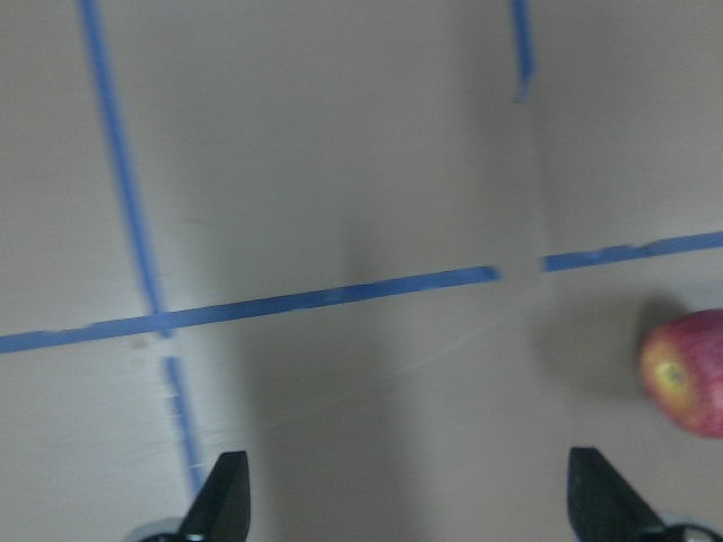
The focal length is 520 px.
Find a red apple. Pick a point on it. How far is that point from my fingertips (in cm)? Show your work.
Where the fingertips would meet: at (405, 460), depth ≈ 16.0 cm
Red apple: at (681, 355), depth ≈ 29.2 cm
Forward = object depth − fingertip depth = 29.2 − 16.0 = 13.2 cm
Right of the fingertips ≈ 16.5 cm
Down from the fingertips ≈ -1.2 cm
Total distance = √(forward² + right² + down²) = √(13.2² + 16.5² + (-1.2)²) = 21.2 cm
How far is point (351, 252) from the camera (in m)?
0.32
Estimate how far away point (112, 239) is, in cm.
30.4
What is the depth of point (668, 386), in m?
0.30
